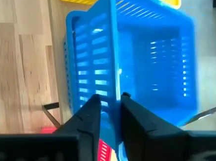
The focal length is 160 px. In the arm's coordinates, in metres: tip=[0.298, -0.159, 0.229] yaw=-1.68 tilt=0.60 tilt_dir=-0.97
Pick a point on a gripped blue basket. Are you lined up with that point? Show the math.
Gripped blue basket: at (145, 58)
Spot straight below the gripper: (81, 94)
Offset right in the image ≈ 0.114 m
Offset up in the image ≈ 0.044 m
Image right, in the arm's axes = (cos(yaw), sin(yaw)) = (cos(-1.68), sin(-1.68)) = (-0.109, -0.994)
Image up, in the arm's axes = (-sin(yaw), cos(yaw)) = (0.994, -0.109)
Move = offset right × image right + offset up × image up = 0.114 × (-0.109, -0.994) + 0.044 × (0.994, -0.109) = (0.031, -0.118) m
Goal = tip + move = (0.298, -0.159) + (0.031, -0.118) = (0.329, -0.277) m
Distance to move = √(0.031² + (-0.118)²) = 0.122 m
Lined up (within 0.02 m)? 0.122 ≥ 0.02, so no
